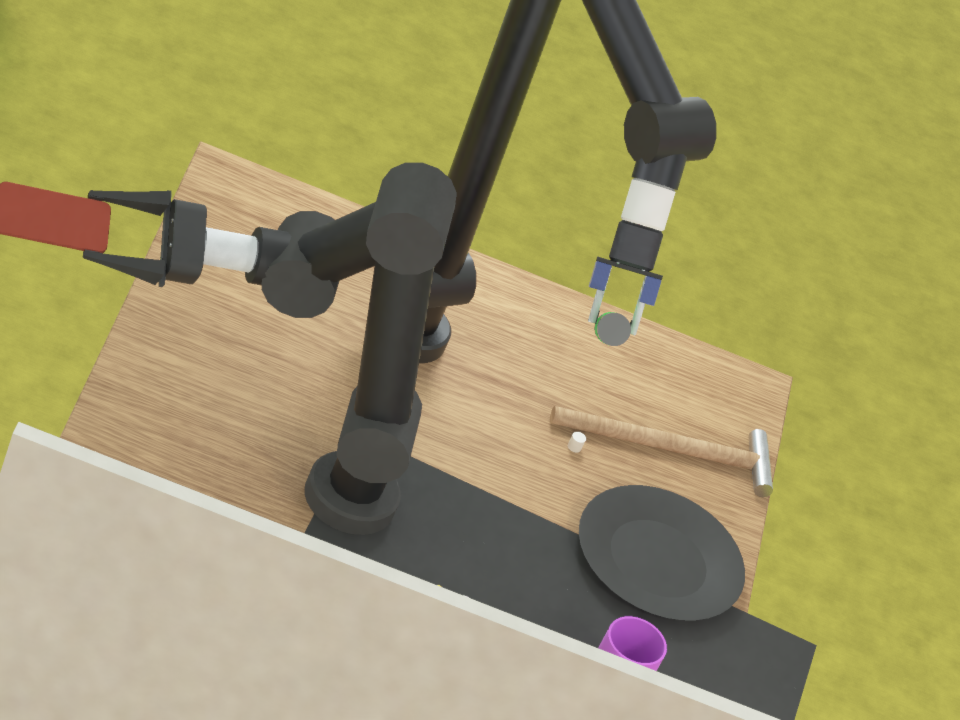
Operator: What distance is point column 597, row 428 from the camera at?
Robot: 4.25 m
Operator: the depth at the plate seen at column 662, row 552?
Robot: 4.13 m
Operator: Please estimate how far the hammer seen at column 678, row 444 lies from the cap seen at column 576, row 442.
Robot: 0.16 m
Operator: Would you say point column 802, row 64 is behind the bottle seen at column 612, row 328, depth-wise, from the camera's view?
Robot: yes
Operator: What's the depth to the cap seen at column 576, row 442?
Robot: 4.21 m
